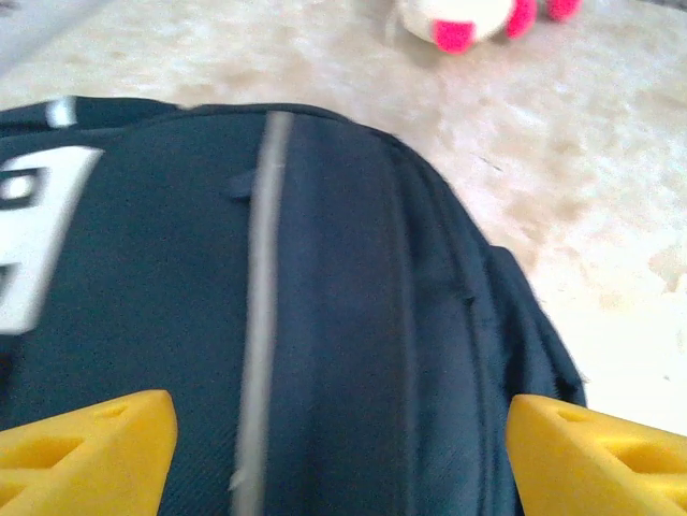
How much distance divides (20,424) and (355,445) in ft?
0.438

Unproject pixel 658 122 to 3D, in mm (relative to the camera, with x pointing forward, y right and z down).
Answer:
(380, 294, -127)

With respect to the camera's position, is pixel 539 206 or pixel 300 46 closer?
pixel 539 206

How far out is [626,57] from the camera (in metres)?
0.426

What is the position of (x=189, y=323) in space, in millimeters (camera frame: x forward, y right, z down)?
(179, -62, 26)

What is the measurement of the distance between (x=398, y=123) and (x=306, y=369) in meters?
0.292

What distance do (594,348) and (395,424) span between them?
7.93 inches

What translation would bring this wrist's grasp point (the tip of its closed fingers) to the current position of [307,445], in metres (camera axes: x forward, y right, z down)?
(0.053, -0.011, 0.030)

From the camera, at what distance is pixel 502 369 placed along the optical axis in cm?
19.6

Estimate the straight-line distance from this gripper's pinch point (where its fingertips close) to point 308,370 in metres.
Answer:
0.065

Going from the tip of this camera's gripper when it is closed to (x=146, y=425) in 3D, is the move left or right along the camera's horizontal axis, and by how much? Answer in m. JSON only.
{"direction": "left", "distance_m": 0.038}

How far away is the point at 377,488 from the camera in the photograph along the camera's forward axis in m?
0.137

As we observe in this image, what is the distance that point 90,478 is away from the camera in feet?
0.213

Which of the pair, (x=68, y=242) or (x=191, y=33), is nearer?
(x=68, y=242)

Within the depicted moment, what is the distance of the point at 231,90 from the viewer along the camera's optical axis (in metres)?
0.413

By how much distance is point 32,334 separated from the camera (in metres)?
0.187

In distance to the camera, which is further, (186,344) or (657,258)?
(657,258)

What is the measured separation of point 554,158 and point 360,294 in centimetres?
28.2

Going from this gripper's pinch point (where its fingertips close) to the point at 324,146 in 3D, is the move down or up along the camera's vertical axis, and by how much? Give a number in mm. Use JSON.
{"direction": "up", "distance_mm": 90}

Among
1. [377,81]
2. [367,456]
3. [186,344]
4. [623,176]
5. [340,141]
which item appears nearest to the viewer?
[367,456]

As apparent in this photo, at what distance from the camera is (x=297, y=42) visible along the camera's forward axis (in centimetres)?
44.9

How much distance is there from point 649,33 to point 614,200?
9.62 inches

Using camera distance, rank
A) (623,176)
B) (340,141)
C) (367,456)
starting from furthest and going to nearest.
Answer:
1. (623,176)
2. (340,141)
3. (367,456)

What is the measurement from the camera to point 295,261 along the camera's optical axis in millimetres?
176

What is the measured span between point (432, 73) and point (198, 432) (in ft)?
1.289

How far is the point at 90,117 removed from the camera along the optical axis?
0.295 meters

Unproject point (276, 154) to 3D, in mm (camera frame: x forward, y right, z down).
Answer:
(203, -29, -52)
